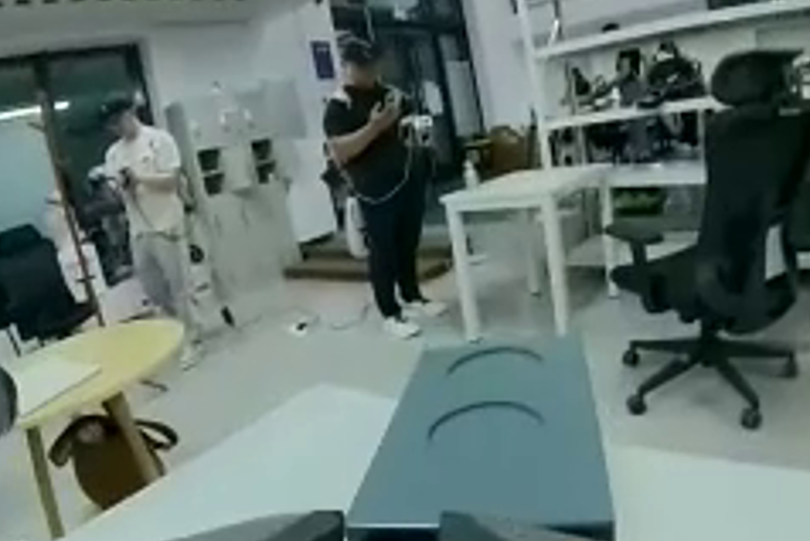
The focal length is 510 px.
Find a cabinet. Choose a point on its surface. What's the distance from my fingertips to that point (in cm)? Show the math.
Where the fingertips would meet: at (366, 512), depth ≈ 10.7 cm
Cabinet: at (488, 423), depth ≈ 34.3 cm
Ahead = object depth - fingertip depth = 34.3 - 10.7 = 23.6 cm
Right of the fingertips ≈ 6.9 cm
Down from the fingertips ≈ 5.2 cm
Total distance = sqrt(ahead^2 + right^2 + down^2) = sqrt(23.6^2 + 6.9^2 + 5.2^2) = 25.1 cm
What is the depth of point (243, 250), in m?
4.497
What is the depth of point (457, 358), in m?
0.450
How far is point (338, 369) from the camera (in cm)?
262.6
